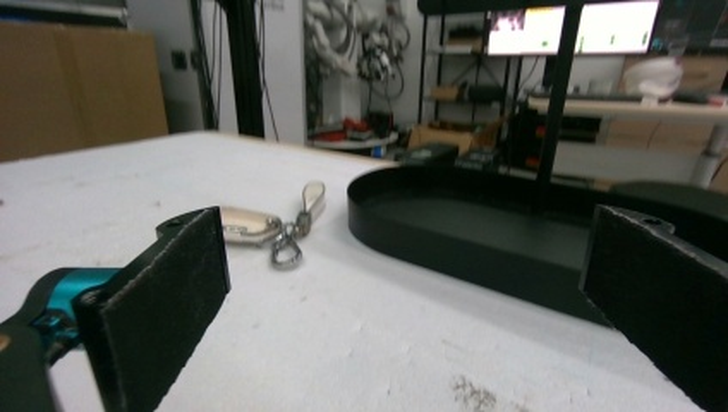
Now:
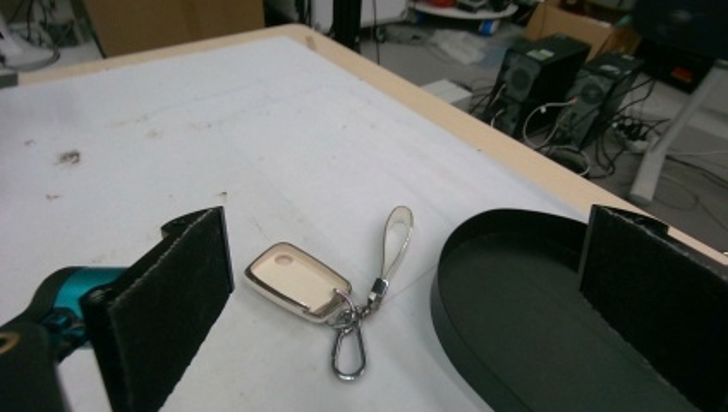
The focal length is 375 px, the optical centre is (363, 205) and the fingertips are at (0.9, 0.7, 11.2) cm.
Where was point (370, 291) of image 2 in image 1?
[297, 216]
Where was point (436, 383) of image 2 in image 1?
[361, 258]
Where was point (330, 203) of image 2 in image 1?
[254, 195]
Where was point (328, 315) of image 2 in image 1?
[265, 234]
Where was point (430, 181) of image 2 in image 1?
[336, 178]
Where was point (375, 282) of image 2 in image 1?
[300, 212]
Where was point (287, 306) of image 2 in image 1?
[227, 236]
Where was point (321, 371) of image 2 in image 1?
[263, 268]
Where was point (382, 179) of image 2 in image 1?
[296, 181]
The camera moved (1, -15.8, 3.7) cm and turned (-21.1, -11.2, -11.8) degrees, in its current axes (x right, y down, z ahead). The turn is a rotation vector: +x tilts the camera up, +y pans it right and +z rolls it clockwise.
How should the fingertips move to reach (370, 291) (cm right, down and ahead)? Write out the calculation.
In image 1: (297, 216)
Lens distortion: small
With the camera's turn undone = (297, 216) rotated by (21.1, 11.2, 11.8) degrees = (383, 67)
Shift in y = 67 - 291 = -224 px
Pixels from centre = 67 - 205 = -138 px
Depth = (focal length · move down - pixels from centre · move ahead) / shift = (375 · (-15.8) - (-138) · 3.7) / (-224) = (-5925 - (-510.6)) / (-224) = -5414.4 / (-224) = 24.2 cm
Right of the camera = (x - centre x) · depth / focal length = (370 - 363) · 24.2 / 375 = 0.5 cm
Down from the camera = (y - centre y) · depth / focal length = (291 - 205) · 24.2 / 375 = 5.5 cm
From the fingertips = (right, down, depth) - fingertips = (0.5, 5.5, 24.2) - (0.9, 0.7, 11.2) = (-0.4, 4.8, 13.0) cm
Between the fingers? no
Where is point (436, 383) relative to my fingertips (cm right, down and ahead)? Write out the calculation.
In image 1: (361, 258)
Lens distortion: small
With the camera's turn undone = (361, 258) rotated by (21.1, 11.2, 11.8) degrees = (439, 125)
Shift in y = 125 - 383 = -258 px
Pixels from centre = 125 - 205 = -80 px
Depth = (focal length · move down - pixels from centre · move ahead) / shift = (375 · (-15.8) - (-80) · 3.7) / (-258) = (-5925 - (-296)) / (-258) = -5629 / (-258) = 21.8 cm
Right of the camera ≈ 4.3 cm
Down from the camera ≈ 10.5 cm
From the fingertips = (right, down, depth) - fingertips = (4.3, 10.5, 21.8) - (0.9, 0.7, 11.2) = (3.4, 9.8, 10.6) cm
Between the fingers? no
